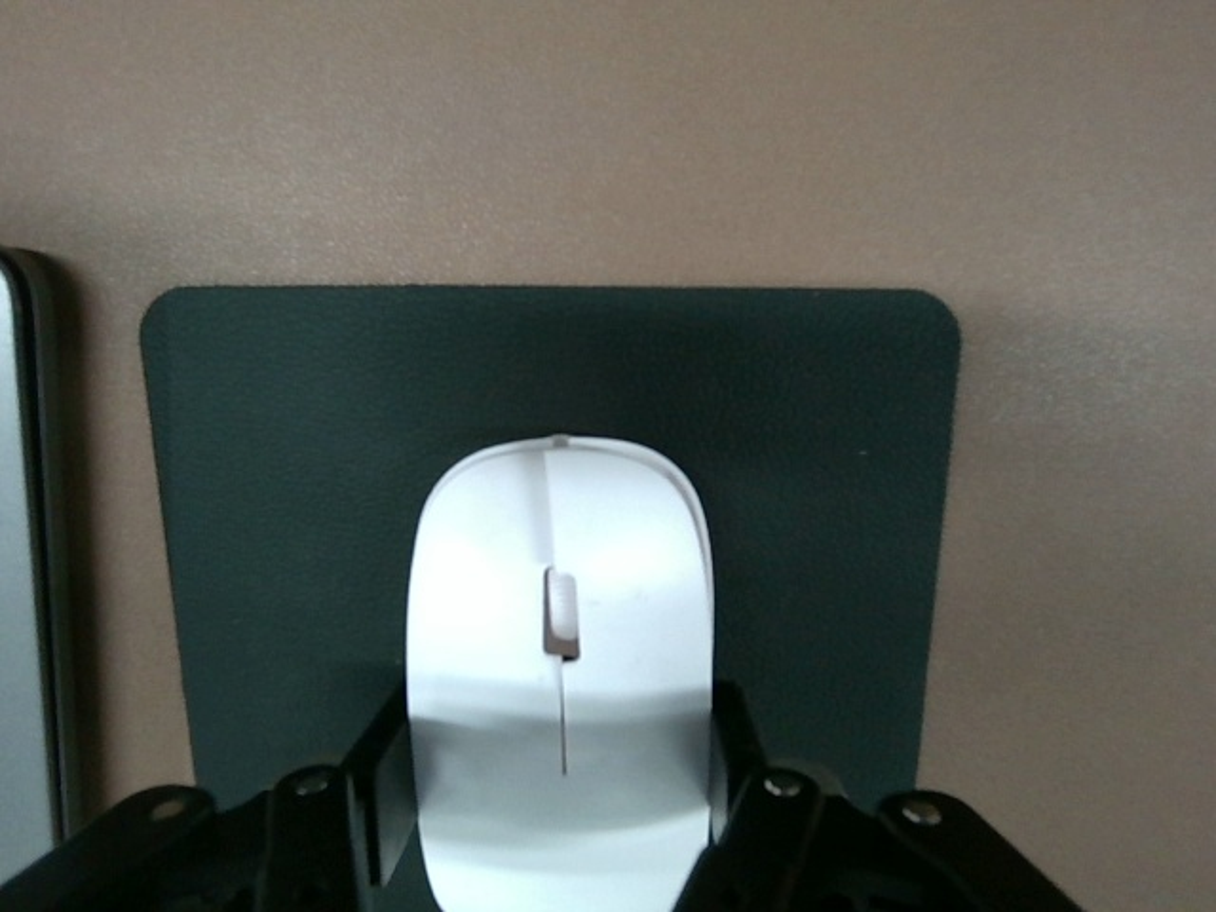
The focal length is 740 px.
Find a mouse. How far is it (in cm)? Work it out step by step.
Pixel: (563, 645)
Edge pixels: (407, 673), (711, 673)
Size in the image = 711 - 407 = 304 px
True size: about 5.8 cm
Distance from the camera = focal length * true size / size in the image = 740 * 5.8 / 304 = 14.1 cm
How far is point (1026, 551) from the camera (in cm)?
15.4
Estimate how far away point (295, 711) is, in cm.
15.8
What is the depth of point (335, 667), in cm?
15.6
